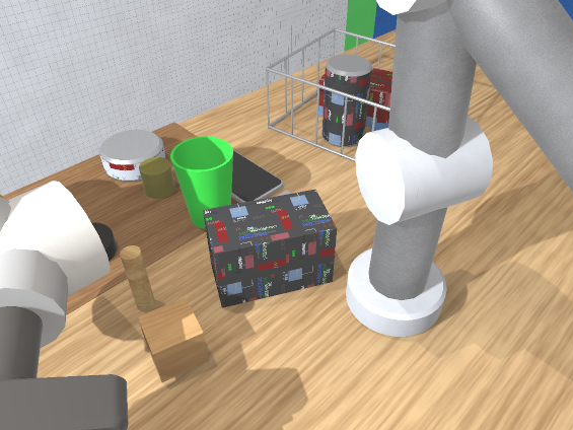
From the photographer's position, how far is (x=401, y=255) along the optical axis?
448 millimetres

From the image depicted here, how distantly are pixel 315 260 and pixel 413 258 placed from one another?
4.37 inches

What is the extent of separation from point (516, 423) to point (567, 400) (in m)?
0.059

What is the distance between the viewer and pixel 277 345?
19.32 inches

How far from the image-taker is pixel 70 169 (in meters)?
0.711

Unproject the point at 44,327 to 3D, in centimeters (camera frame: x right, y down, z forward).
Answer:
(-17.9, 8.3, 37.5)

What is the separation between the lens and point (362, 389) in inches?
17.85

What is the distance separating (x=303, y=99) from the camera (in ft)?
2.838

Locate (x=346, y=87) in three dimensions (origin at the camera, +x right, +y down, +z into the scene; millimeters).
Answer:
(84, -177, 685)

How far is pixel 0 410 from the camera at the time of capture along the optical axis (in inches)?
11.45

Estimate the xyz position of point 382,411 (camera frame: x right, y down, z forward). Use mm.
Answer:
(86, 175, 438)

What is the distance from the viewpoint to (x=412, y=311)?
476 millimetres

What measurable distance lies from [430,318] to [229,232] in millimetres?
217

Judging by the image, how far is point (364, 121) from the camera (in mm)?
738

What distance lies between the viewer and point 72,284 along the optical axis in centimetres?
40.9
